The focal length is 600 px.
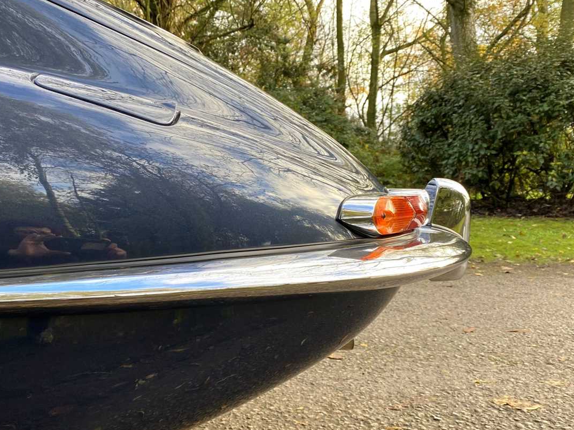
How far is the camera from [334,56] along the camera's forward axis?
1447cm

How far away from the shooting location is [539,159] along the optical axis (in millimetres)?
9294

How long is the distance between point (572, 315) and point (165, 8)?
753 cm

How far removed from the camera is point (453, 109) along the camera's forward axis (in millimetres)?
10295

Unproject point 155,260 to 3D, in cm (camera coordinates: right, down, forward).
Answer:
(-27, 9, 119)

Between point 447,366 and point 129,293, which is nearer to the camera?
point 129,293

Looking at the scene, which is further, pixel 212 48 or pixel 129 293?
pixel 212 48

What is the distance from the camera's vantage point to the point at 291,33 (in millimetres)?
12674

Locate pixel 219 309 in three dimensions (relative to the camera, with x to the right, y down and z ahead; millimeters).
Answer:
(-142, 200, 1247)

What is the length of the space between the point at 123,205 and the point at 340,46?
1464cm

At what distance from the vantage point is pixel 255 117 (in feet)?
5.40

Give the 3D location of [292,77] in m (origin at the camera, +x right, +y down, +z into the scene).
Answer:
(0.10, -2.92, 12.83)

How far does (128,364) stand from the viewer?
1.19m

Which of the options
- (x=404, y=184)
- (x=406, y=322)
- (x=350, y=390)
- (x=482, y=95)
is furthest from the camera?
(x=404, y=184)

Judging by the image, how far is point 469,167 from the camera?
9903mm

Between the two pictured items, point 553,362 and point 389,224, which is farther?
point 553,362

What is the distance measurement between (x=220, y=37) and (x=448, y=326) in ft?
26.2

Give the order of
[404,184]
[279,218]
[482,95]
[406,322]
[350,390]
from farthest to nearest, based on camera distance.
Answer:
[404,184] > [482,95] > [406,322] > [350,390] > [279,218]

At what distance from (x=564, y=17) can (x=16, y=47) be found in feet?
43.4

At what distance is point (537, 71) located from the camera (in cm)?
931

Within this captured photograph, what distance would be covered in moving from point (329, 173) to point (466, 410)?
1.46 m

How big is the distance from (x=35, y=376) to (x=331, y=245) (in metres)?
0.72

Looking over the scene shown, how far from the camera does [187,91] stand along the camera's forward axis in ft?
5.08
